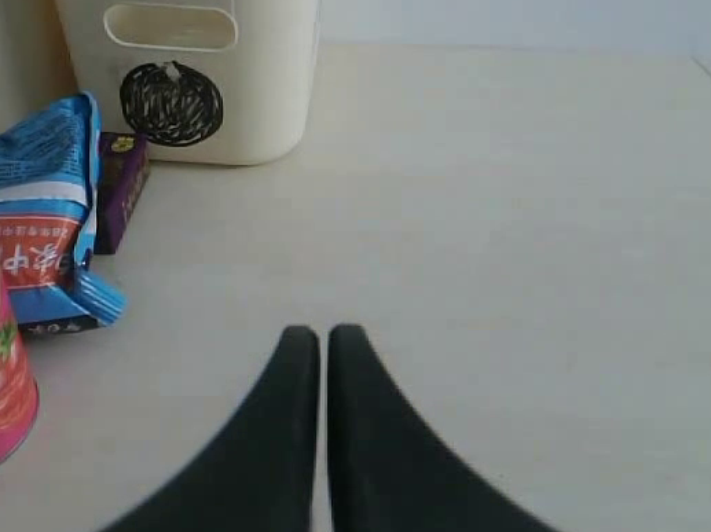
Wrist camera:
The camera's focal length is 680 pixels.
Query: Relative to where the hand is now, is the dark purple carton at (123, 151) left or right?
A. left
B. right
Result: A.
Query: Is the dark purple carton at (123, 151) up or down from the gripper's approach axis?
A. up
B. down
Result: B.
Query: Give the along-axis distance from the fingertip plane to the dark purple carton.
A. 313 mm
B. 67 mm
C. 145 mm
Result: A.
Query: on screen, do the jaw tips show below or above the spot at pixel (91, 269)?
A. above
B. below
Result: B.
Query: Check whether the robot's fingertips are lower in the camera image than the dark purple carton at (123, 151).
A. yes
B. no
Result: A.
